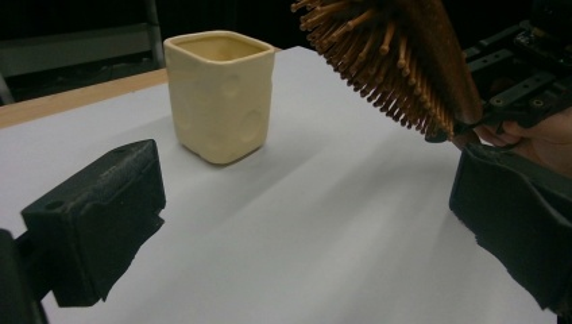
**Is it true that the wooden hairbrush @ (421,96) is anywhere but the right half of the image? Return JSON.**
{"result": "no"}

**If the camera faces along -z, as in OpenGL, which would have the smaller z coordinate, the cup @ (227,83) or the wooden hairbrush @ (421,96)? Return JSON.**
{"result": "the cup"}

